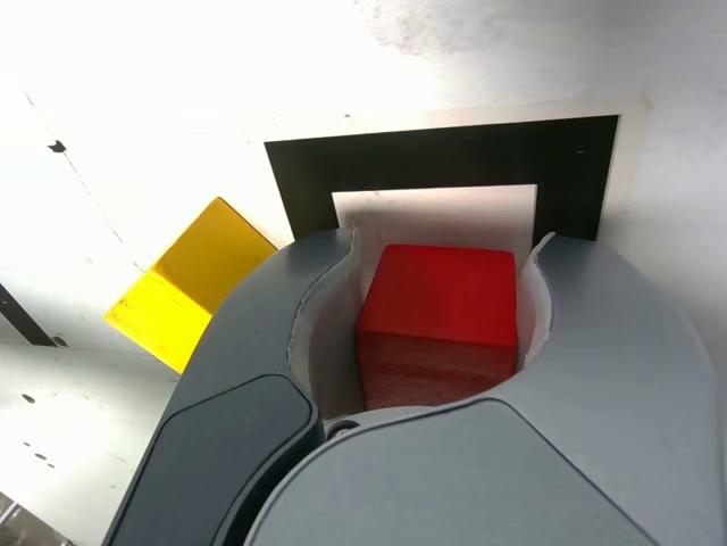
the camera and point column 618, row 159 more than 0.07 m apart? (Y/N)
Y

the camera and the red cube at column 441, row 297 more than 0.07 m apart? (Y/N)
Y

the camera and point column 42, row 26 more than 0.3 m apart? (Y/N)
N

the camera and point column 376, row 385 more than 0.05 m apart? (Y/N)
Y

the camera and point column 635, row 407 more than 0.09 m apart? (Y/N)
N

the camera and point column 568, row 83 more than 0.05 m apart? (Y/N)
Y

